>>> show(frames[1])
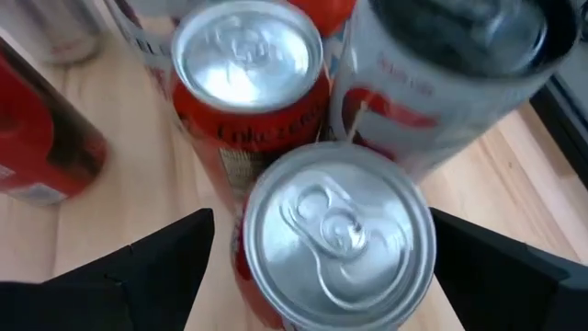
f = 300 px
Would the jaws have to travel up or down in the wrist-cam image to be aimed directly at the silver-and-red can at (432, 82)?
Up, as the camera sees it.

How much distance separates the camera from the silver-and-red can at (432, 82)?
Around 3.0 inches.

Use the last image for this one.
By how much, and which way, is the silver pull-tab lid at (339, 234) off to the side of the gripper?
About 0.1 inches to the right.

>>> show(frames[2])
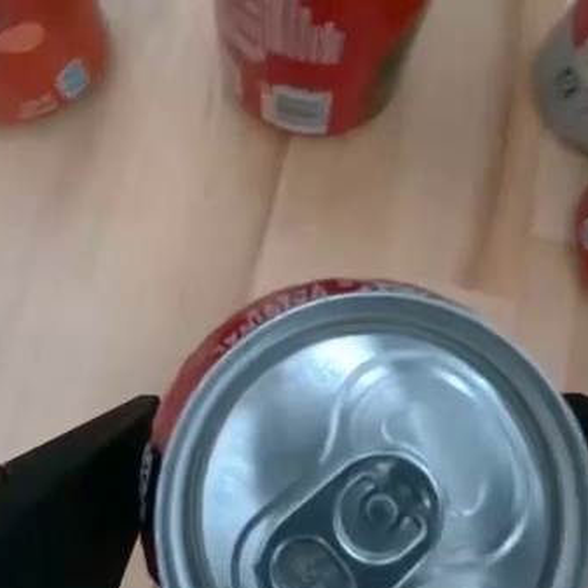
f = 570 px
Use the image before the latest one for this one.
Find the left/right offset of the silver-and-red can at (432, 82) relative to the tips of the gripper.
It comes to 1.0 inches to the right.

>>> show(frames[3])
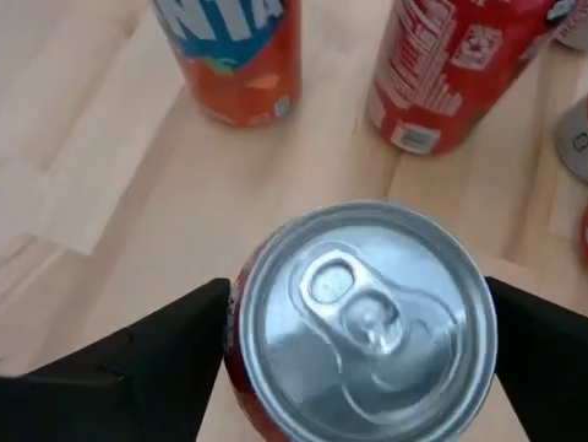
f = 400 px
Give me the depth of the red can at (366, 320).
It's 3.2 inches away.

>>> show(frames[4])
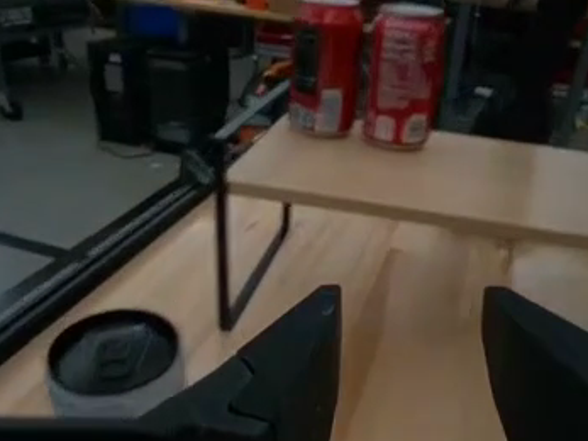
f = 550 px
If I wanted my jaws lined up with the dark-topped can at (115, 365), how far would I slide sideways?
4.6 inches to the left, approximately.

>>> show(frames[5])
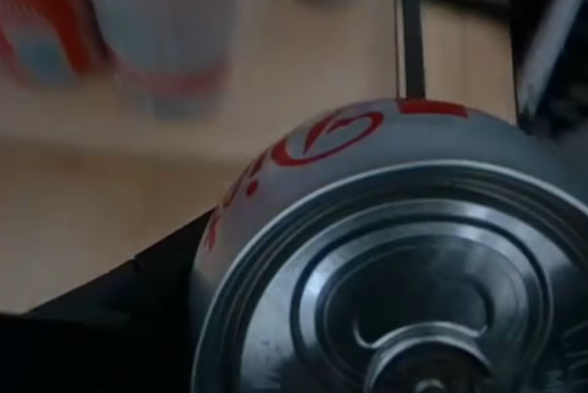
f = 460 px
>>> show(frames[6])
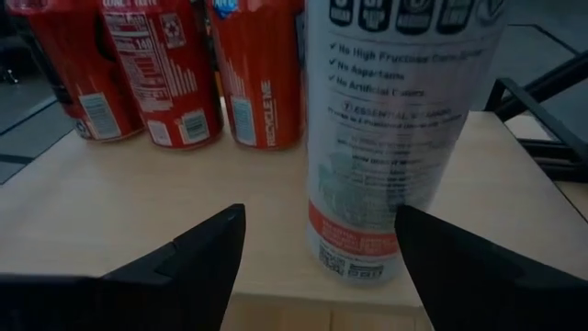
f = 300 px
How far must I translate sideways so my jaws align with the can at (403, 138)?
Roughly 0.9 inches to the right.

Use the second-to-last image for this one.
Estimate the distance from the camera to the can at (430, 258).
It's 2.6 inches away.

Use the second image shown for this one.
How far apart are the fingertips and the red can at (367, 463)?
The red can at (367, 463) is 1.1 inches away.

